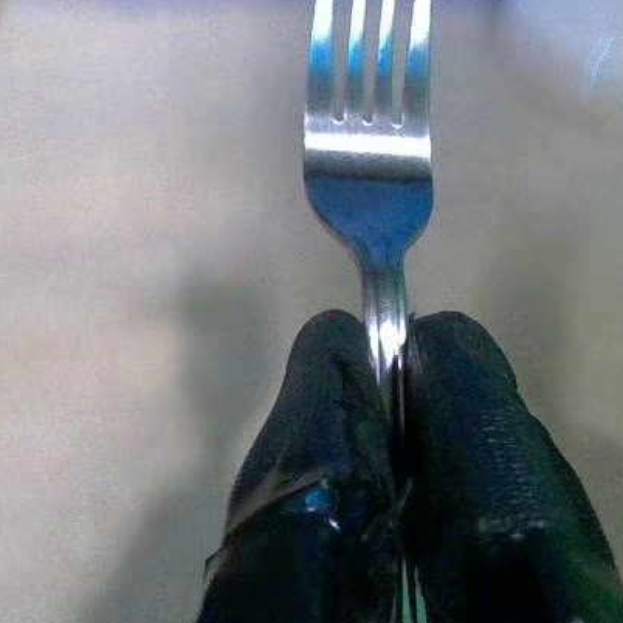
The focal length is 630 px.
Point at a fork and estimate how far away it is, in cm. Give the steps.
Pixel: (368, 151)
Edge pixels: (307, 196), (431, 196)
Size in the image = 431 - 307 = 124 px
True size ~ 2.3 cm
Depth = focal length * true size / size in the image = 630 * 2.3 / 124 = 11.7 cm
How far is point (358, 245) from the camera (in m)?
0.110
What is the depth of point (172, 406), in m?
0.180
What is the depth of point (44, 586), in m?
0.151
